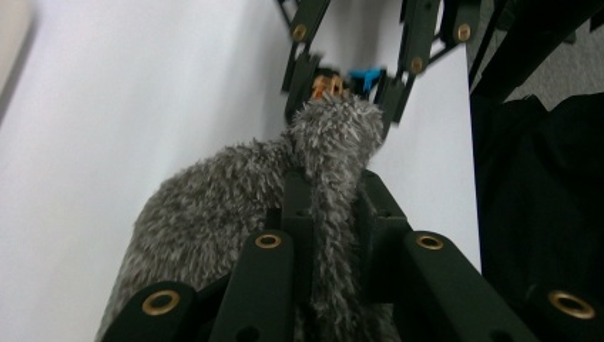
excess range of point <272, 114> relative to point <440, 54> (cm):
6.1
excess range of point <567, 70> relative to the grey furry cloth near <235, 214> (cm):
102.0
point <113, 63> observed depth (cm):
20.5
